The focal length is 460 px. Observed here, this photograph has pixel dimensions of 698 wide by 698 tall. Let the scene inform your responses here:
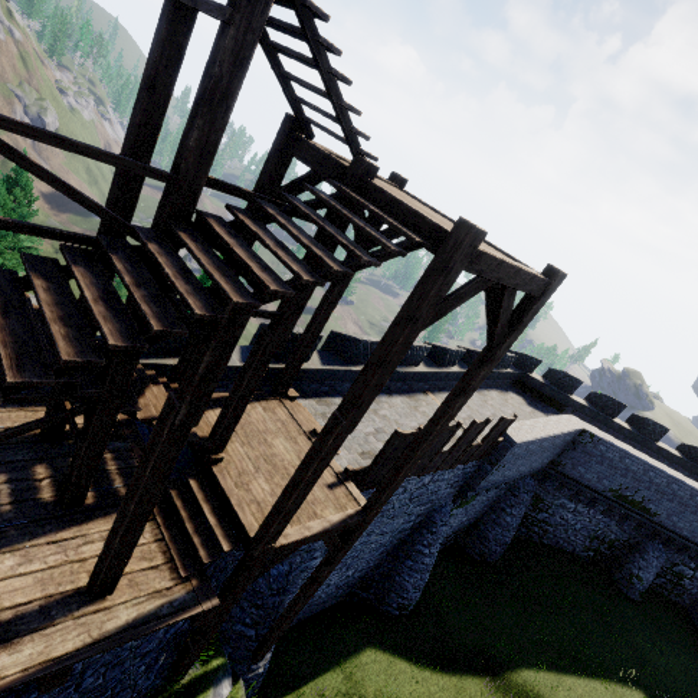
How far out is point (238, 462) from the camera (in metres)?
9.10

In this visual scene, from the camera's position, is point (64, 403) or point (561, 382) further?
point (561, 382)

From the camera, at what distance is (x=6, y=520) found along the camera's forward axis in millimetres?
6433

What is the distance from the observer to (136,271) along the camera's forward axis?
4.61m

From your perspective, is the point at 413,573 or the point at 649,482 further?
the point at 649,482

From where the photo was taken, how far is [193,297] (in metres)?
4.31

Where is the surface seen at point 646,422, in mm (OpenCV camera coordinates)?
(16887, 4239, 27749)

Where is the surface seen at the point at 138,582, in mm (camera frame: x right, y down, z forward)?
(-3239, 3584, 6743)

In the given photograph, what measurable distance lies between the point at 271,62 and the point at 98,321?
4646 mm

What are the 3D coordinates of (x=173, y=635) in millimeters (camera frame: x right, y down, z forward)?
(-3406, 5532, 8505)

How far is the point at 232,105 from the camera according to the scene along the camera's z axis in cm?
489

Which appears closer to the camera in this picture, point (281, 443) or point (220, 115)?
point (220, 115)

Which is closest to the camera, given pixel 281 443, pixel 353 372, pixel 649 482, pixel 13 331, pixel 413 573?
pixel 13 331

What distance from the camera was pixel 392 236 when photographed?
9.90 meters

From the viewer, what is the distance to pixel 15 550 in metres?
6.16

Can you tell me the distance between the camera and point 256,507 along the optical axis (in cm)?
838

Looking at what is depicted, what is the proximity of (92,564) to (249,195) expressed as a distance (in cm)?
588

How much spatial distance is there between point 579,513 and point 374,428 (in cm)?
1708

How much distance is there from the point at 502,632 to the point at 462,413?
32.4 feet

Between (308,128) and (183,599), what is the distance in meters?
7.68

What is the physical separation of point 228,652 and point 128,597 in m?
6.81

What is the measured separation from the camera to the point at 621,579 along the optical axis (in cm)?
2601

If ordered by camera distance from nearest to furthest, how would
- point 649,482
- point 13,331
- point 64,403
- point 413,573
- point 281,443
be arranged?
point 13,331
point 64,403
point 281,443
point 413,573
point 649,482
